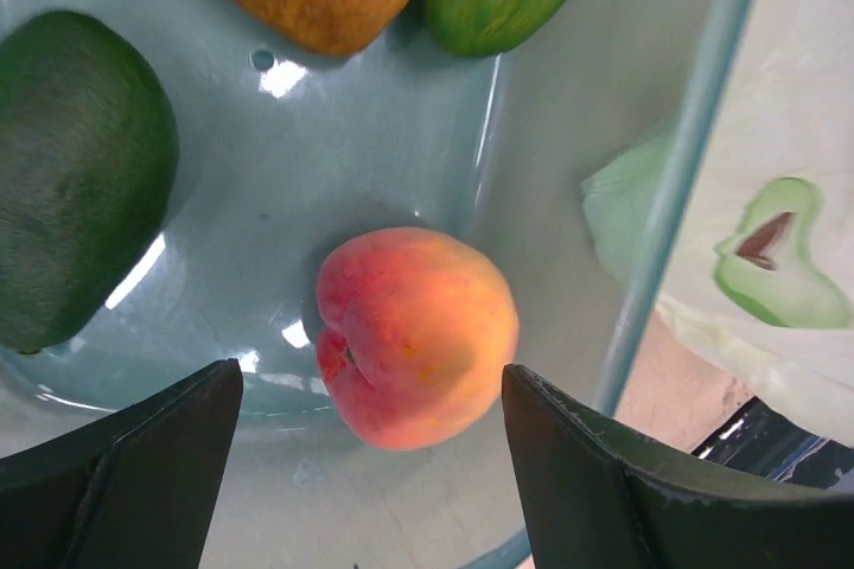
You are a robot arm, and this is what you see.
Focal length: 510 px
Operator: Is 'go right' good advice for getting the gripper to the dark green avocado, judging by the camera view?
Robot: No.
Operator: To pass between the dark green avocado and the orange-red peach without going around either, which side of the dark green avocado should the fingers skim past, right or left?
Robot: Right.
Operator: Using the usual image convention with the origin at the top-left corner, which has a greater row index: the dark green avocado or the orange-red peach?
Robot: The orange-red peach.
